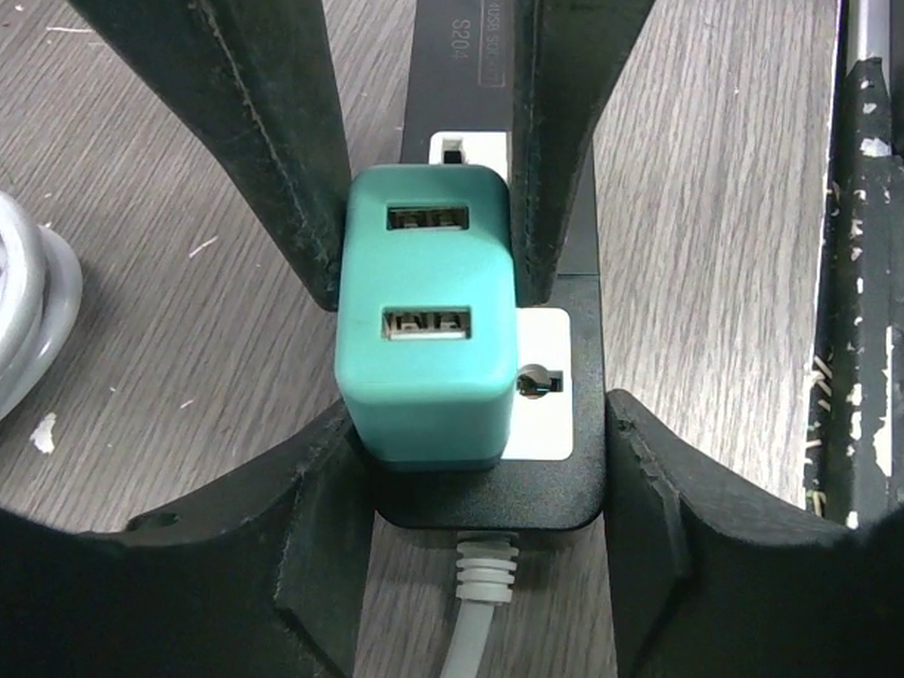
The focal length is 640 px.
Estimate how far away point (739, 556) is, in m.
0.061
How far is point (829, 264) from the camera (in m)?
0.182
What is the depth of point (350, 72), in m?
0.215
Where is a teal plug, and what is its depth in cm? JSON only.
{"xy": [425, 313], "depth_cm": 9.0}
